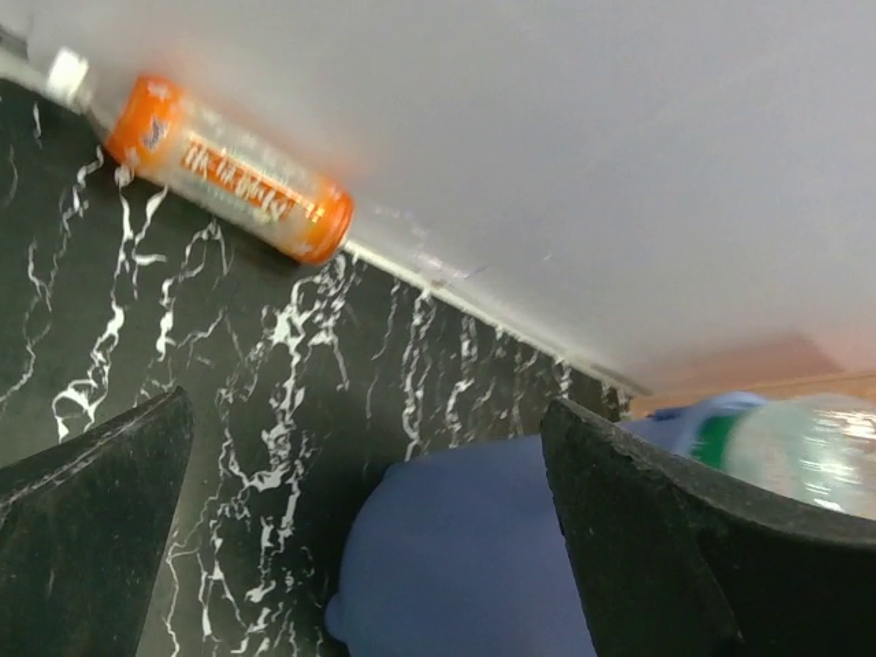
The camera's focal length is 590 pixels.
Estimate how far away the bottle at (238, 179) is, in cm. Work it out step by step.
Real size: about 21.7 cm
Endpoints: (52, 65), (342, 244)
Apparent size = sqrt((342 - 52)^2 + (244 - 65)^2) = 341 px
Depth = focal length * real size / apparent size = 590 * 21.7 / 341 = 37.5 cm
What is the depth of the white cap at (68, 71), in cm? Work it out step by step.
Real size: about 3.1 cm
Endpoints: (55, 98), (77, 54)
Apparent size = sqrt((77 - 55)^2 + (98 - 54)^2) = 49 px
Depth = focal length * real size / apparent size = 590 * 3.1 / 49 = 37.3 cm
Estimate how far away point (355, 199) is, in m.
0.49
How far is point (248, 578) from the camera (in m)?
0.41
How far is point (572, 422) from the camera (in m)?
0.12
